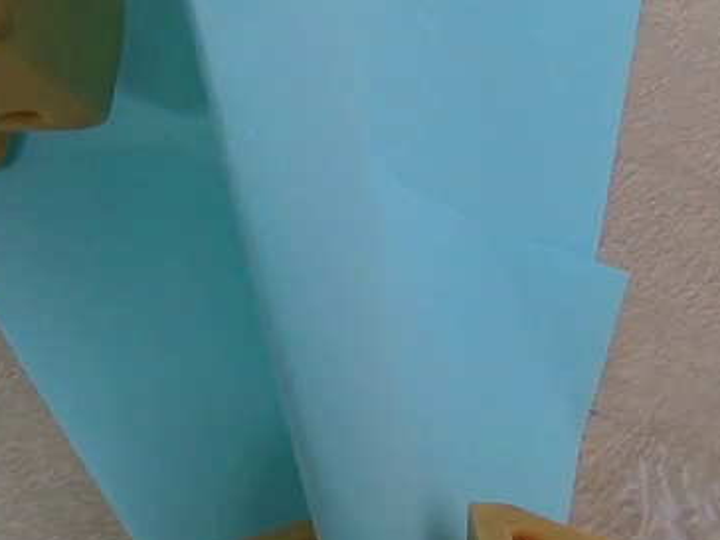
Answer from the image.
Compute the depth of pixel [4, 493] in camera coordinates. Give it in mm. 95 millimeters.
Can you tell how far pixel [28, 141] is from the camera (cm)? 9.7 centimeters.
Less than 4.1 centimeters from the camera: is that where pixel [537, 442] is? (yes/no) No.
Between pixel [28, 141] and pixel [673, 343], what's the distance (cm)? 8.9 centimeters.
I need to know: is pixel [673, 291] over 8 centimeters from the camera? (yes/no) Yes.
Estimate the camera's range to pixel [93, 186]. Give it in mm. 97 millimeters.
